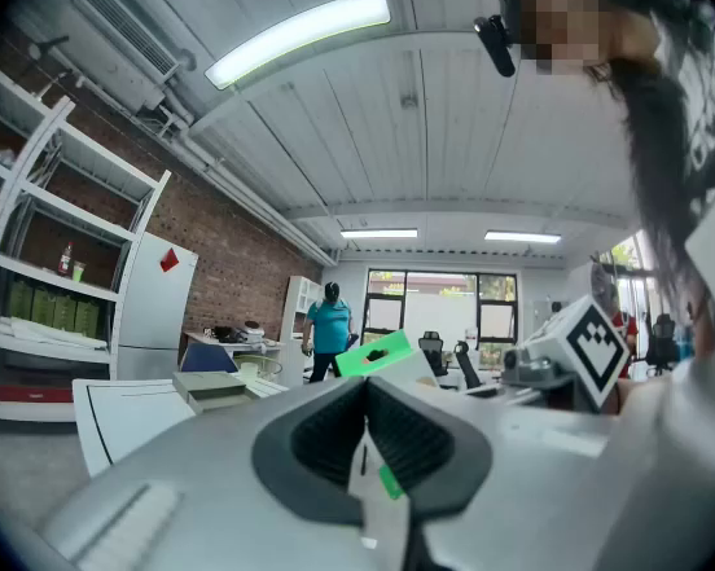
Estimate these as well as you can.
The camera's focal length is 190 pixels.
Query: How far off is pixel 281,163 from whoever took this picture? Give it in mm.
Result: 2170 millimetres
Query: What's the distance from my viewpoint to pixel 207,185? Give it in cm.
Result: 196.7 centimetres
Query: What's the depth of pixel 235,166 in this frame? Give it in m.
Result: 2.188 metres
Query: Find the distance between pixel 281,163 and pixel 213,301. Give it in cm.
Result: 197.8 centimetres
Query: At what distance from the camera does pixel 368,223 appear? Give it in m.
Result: 3.454 metres
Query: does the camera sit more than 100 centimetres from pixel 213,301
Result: yes
